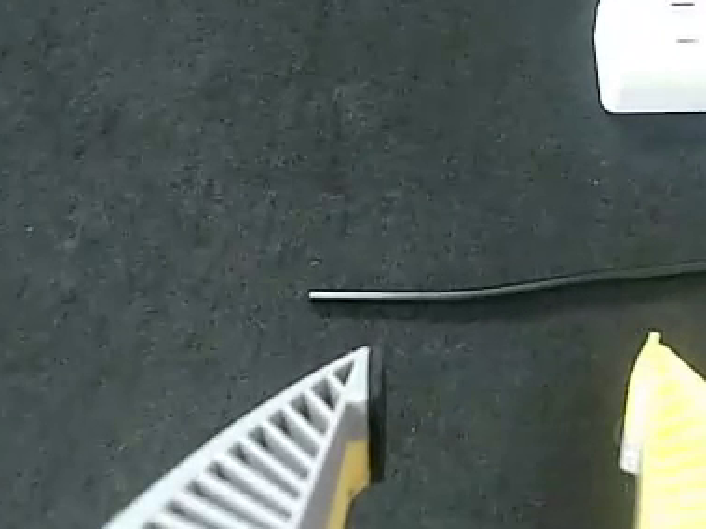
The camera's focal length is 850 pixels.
The 3D distance between point x=224, y=239 and point x=701, y=203 comes to 0.12 metres.
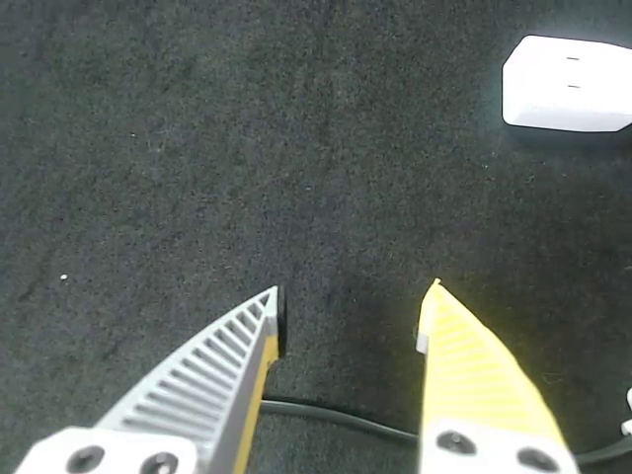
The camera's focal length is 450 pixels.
The 3D distance between point x=511, y=421 and the socket at pixel x=567, y=84 comes to 0.14 metres.
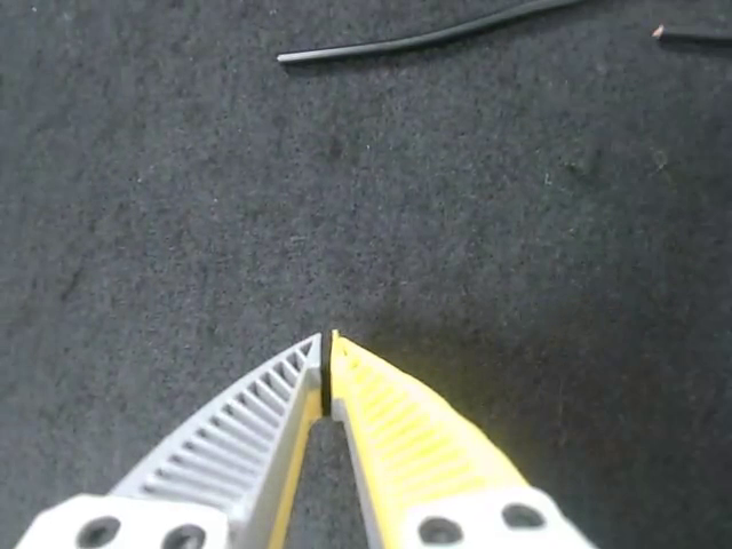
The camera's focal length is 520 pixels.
The 3D distance between point x=140, y=347 and point x=431, y=277 comes to 0.08 metres.
